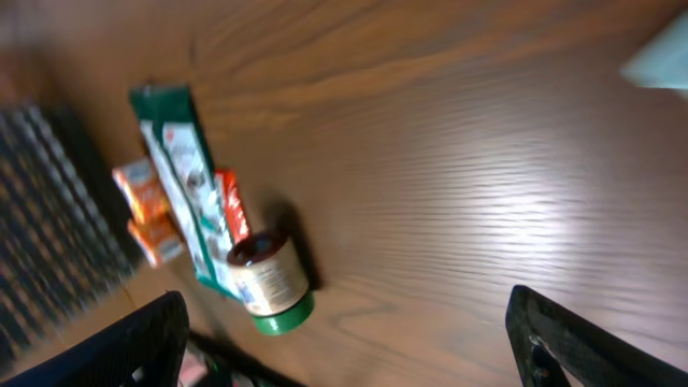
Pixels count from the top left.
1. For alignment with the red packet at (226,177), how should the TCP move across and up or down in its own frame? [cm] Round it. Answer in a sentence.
Aligning the claw with the red packet at (226,177) in gripper coordinates takes 13 centimetres to the left and 7 centimetres down.
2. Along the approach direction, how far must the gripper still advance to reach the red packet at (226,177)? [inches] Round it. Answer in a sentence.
Measured along the approach axis, the fingertips are short of the red packet at (226,177) by 11 inches.
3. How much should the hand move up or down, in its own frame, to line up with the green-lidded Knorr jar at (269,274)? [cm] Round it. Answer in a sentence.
For the arm to point straight at the green-lidded Knorr jar at (269,274), its up/down shift in the end effector's frame is 13 centimetres down.
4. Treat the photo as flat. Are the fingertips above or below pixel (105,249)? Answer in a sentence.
The fingertips appear below pixel (105,249) in the photo.
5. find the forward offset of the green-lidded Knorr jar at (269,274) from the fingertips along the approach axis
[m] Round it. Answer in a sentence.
The axial distance from the jaws to the green-lidded Knorr jar at (269,274) is 0.19 metres.
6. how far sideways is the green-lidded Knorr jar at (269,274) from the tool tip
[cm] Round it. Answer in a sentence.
Compared with the fingertips, the green-lidded Knorr jar at (269,274) sits off to the side by 7 centimetres to the left.
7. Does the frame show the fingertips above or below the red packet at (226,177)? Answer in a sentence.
The fingertips appear below the red packet at (226,177) in the frame.
